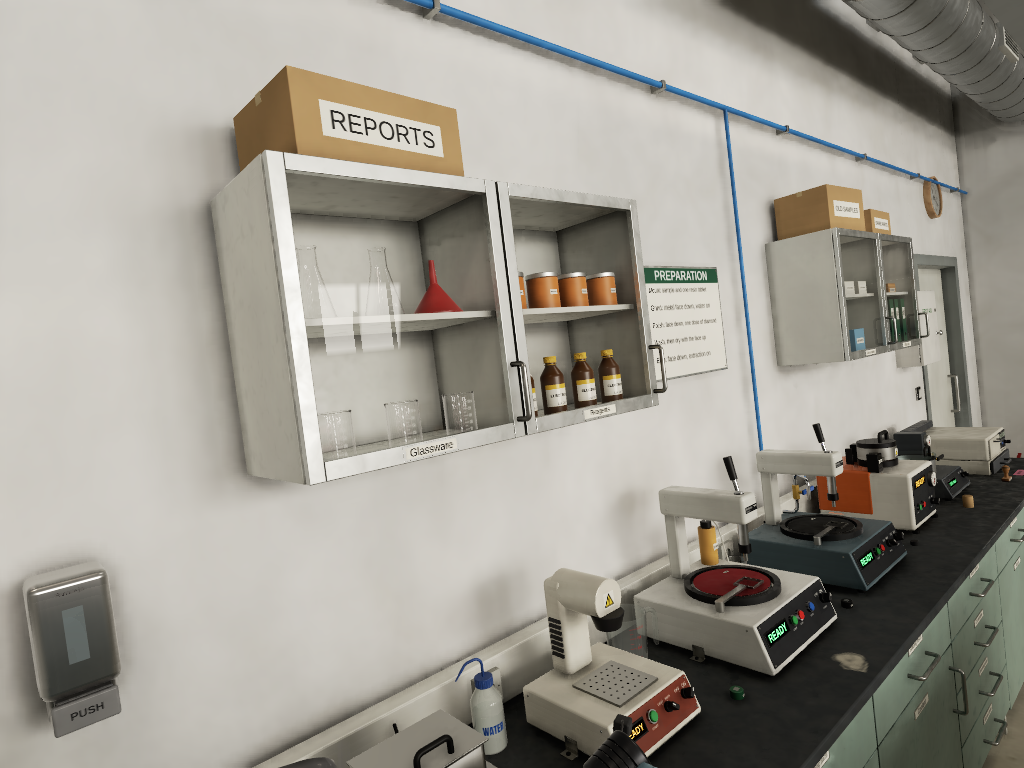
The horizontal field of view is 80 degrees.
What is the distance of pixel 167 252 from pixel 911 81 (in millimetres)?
5111

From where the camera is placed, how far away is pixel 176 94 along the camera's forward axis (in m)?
1.207

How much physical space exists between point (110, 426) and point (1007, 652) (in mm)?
3198

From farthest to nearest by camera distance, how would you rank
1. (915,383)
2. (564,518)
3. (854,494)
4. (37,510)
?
(915,383)
(854,494)
(564,518)
(37,510)

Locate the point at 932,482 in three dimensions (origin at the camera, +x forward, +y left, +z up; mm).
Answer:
(2527, -1731, -405)

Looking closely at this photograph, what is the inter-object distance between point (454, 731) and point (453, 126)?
121.5 cm

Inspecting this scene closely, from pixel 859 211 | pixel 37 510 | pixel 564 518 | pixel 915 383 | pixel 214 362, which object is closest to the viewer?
pixel 37 510

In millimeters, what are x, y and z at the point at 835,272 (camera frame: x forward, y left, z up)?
(2570, -1354, 467)

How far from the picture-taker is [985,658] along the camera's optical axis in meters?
2.242

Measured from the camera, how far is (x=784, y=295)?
2.738m

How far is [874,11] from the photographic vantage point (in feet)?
9.205

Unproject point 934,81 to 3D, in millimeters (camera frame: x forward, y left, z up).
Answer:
(4764, -3279, 2348)

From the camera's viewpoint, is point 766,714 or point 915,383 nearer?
point 766,714

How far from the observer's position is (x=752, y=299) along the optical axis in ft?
8.808

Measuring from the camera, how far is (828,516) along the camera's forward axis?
2308mm

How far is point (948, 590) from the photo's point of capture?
190.6cm

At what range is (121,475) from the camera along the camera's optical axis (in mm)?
1113

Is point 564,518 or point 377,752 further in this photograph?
point 564,518

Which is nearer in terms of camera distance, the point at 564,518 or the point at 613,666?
the point at 613,666

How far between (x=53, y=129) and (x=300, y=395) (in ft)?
2.128

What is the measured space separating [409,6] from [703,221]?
1389mm

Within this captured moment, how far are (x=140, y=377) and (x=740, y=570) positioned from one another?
167.9cm

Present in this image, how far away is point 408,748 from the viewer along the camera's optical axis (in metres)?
1.122
